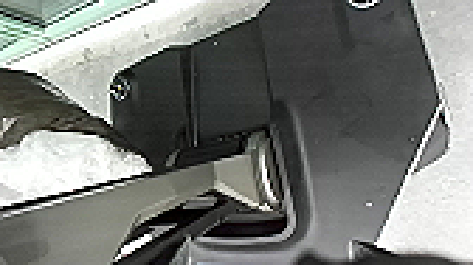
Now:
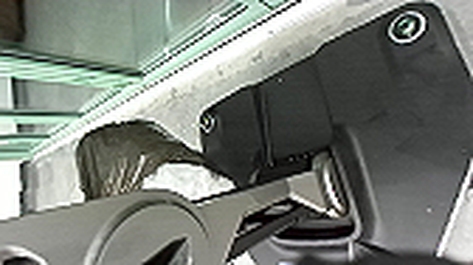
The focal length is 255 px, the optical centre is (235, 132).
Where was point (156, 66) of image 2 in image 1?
[65, 15]
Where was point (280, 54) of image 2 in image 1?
[217, 22]
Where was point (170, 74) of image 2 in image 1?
[84, 29]
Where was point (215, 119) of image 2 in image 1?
[130, 85]
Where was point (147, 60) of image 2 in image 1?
[55, 7]
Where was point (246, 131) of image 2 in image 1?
[169, 101]
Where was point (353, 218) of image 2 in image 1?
[287, 212]
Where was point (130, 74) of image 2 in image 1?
[27, 22]
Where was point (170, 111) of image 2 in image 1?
[81, 76]
